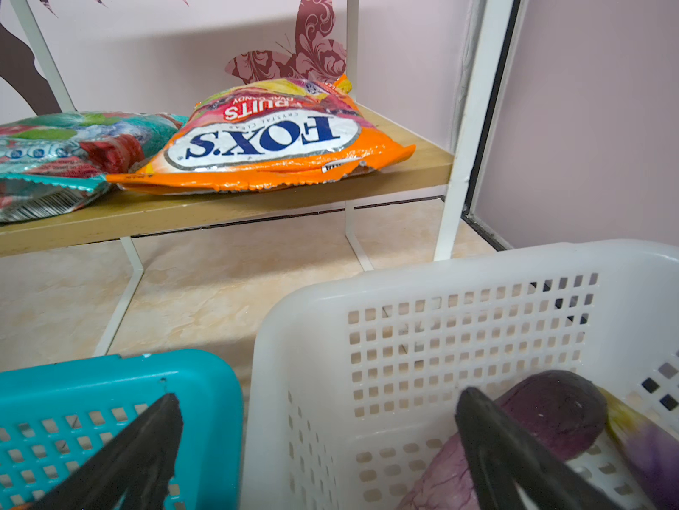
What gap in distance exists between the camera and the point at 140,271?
0.350m

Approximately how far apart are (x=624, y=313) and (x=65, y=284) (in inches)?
21.36

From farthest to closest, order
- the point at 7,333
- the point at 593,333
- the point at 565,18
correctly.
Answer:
1. the point at 565,18
2. the point at 7,333
3. the point at 593,333

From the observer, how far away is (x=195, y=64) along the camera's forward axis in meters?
0.370

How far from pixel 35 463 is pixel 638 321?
33.7 centimetres

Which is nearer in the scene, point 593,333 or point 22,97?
point 593,333

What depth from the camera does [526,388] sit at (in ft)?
0.616

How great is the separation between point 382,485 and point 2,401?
0.649 feet

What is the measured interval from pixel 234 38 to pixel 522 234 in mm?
478

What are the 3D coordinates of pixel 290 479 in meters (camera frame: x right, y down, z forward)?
(-0.020, 0.081, 0.113)

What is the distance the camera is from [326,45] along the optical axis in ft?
1.293

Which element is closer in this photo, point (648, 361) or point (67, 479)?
point (67, 479)

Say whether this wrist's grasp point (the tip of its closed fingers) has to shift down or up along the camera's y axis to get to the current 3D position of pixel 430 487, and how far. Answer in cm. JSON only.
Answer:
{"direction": "down", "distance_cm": 7.0}

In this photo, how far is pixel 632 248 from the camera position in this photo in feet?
0.612

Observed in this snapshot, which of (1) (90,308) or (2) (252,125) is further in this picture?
(1) (90,308)

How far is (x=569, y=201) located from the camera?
14.12 inches

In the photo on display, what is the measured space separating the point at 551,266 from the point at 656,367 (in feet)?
0.244

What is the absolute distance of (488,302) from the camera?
0.626 ft

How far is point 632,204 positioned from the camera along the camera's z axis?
11.59 inches

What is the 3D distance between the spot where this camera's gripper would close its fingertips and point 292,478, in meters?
0.043

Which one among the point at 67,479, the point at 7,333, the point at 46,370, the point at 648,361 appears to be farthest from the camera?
the point at 7,333

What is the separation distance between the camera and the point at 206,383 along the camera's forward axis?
0.128 meters

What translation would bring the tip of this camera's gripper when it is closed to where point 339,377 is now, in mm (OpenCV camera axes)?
(8, 26, 90)

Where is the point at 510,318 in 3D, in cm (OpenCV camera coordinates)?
(11.1, 3.8, 19.8)

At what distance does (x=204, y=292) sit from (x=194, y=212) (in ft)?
0.711

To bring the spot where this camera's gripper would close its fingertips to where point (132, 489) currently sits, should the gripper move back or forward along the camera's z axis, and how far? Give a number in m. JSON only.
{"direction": "back", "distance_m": 0.021}

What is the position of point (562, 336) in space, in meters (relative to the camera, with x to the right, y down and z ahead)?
(0.151, 0.051, 0.210)
